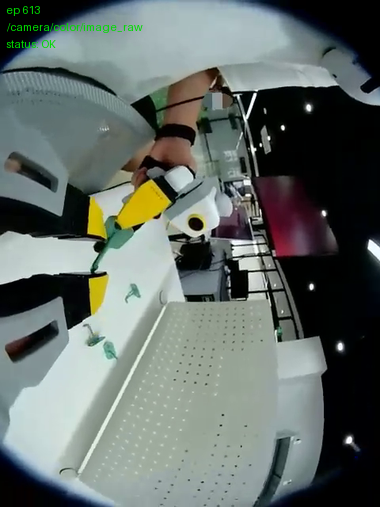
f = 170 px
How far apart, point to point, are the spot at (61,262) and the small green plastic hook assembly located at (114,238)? ~7.6 inches
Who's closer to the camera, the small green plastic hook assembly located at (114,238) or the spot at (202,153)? The small green plastic hook assembly located at (114,238)
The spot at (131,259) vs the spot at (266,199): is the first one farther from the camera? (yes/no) No
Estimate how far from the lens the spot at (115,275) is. ~14.4 inches
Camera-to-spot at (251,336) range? ~15.3 inches
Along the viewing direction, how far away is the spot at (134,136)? ~8.7 inches
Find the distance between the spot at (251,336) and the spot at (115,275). ~15.1 inches
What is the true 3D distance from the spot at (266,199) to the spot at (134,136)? ~30.1 inches
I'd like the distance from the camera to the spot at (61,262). ~9.0 inches
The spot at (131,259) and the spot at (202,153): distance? ~219.8 inches
